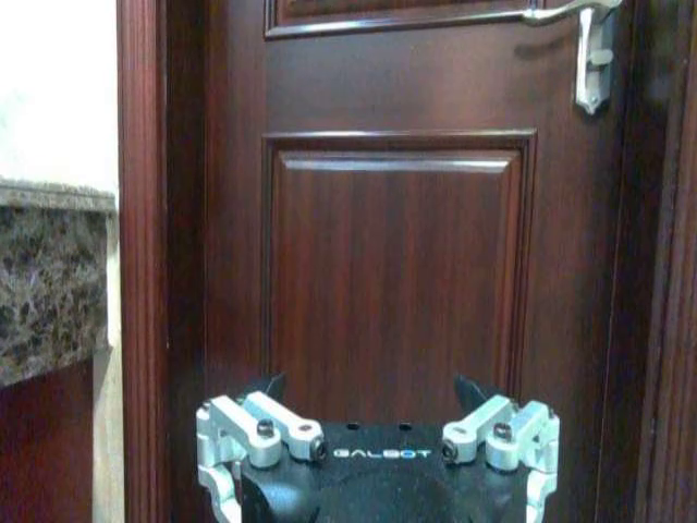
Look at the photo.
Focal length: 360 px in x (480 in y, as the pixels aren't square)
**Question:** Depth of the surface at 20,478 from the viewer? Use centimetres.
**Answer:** 49.9 cm

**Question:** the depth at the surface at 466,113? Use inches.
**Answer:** 21.3 in

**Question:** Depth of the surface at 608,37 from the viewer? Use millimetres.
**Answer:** 480 mm

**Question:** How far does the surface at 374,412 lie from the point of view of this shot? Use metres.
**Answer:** 0.599 m

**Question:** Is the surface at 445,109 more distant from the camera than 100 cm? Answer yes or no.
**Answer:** No

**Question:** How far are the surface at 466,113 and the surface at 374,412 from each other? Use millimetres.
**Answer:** 393 mm

